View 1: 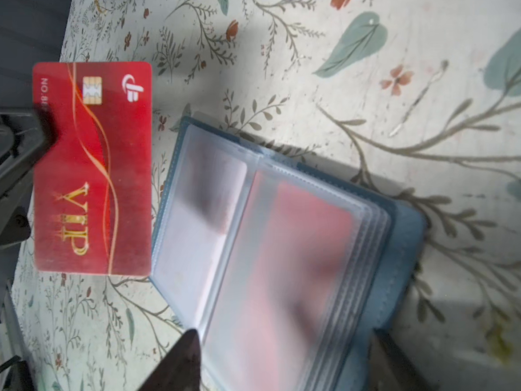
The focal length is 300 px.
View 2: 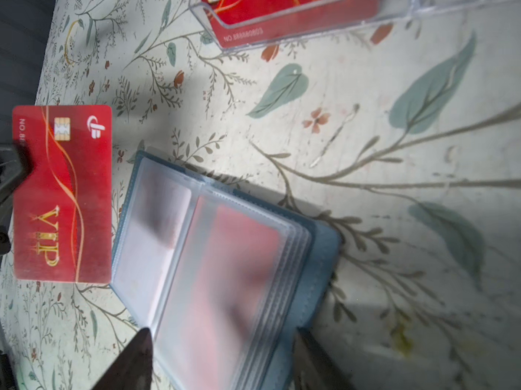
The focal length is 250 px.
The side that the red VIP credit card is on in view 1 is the left.
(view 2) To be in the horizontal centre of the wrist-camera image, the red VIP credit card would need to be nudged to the right.
